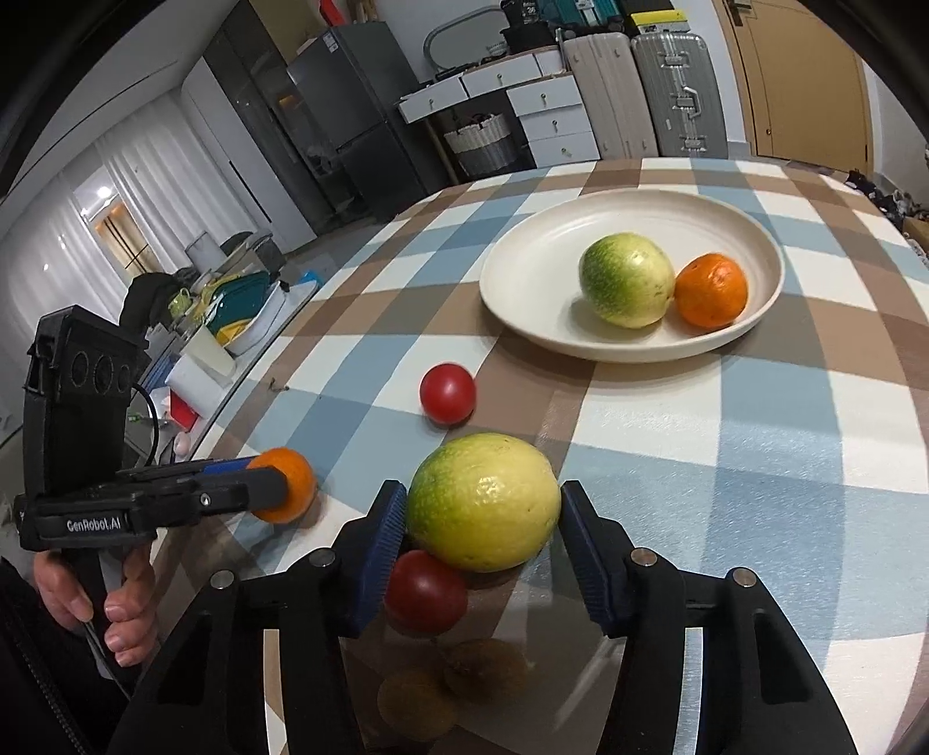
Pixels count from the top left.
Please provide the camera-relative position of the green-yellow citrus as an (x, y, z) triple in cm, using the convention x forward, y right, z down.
[9.7, 0.1, 2.7]
